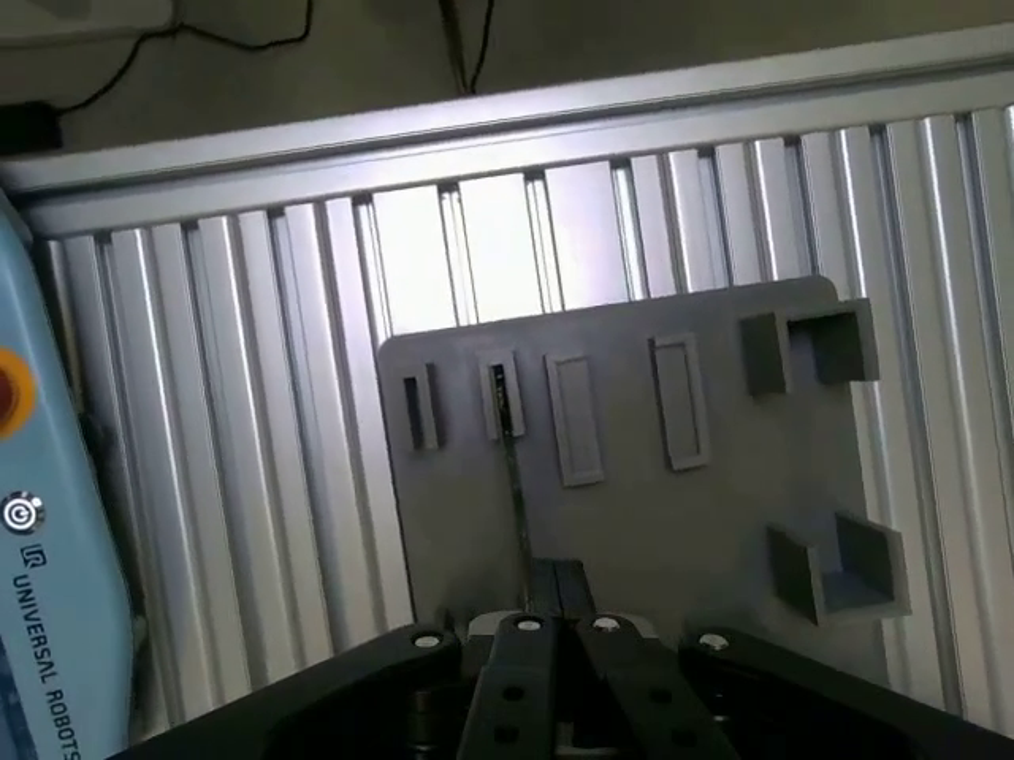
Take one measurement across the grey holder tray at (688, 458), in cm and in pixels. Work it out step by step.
Actual span ≈ 20.7 cm
Edge pixels: (404, 538), (861, 477)
Span in pixels = sqrt((861 - 404)^2 + (538 - 477)^2) = 461 px
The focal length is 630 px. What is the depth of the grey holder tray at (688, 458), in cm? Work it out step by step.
Distance from the camera = focal length * actual span / span in pixels = 630 * 20.7 / 461 = 28.3 cm
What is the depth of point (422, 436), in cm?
25.9
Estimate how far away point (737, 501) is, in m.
0.278
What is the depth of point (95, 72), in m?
1.144
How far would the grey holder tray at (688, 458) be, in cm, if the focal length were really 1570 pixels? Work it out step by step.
Distance from the camera = focal length * actual span / span in pixels = 1570 * 20.7 / 461 = 70.5 cm
